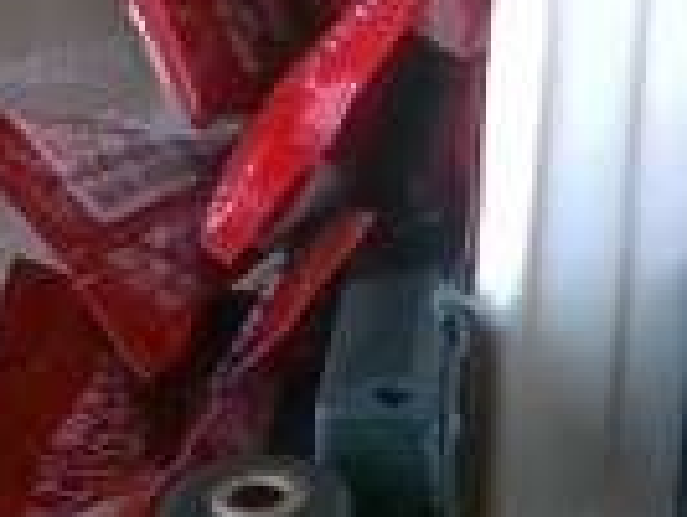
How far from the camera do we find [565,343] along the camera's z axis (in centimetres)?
8.6

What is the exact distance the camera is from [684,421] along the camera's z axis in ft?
0.294

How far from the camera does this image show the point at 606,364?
0.087 meters

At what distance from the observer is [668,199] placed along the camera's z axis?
8.8cm

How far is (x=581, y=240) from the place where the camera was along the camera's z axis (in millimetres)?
86

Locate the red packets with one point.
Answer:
(193, 59)

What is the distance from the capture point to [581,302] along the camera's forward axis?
0.086m

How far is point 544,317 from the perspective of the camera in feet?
0.280

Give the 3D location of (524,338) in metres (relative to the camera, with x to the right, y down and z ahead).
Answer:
(0.014, 0.006, 0.085)

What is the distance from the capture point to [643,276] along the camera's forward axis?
0.289 feet

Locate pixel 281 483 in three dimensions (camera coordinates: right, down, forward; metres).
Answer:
(-0.004, 0.014, 0.073)
